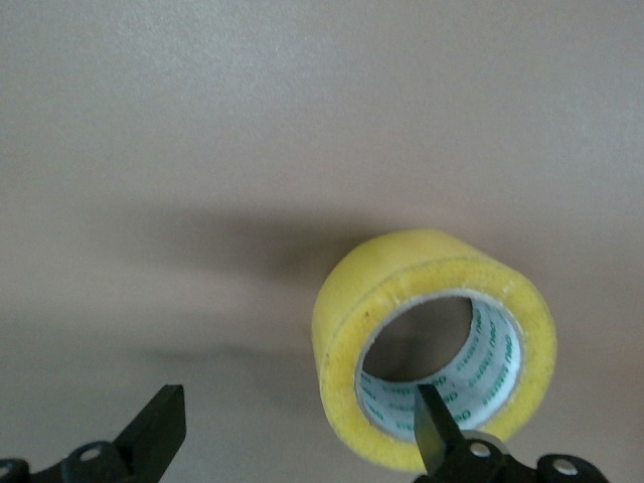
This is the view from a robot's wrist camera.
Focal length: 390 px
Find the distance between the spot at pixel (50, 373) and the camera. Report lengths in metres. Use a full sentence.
Along the camera's viewing axis, the spot at pixel (50, 373) is 0.197 metres out.
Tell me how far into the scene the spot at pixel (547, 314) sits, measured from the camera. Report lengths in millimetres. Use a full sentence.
The estimated depth of the spot at pixel (547, 314) from the camera is 166 millimetres.
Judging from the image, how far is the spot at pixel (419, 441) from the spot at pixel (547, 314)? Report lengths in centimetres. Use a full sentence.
Taking depth into account, the spot at pixel (419, 441) and the spot at pixel (547, 314) are 7.8 centimetres apart.
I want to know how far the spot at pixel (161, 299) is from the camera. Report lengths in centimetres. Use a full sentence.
The estimated depth of the spot at pixel (161, 299) from the camera is 19.3 centimetres.
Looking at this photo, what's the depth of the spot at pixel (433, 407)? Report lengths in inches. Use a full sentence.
The spot at pixel (433, 407) is at a depth of 5.1 inches.
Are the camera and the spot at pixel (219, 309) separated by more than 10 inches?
No.
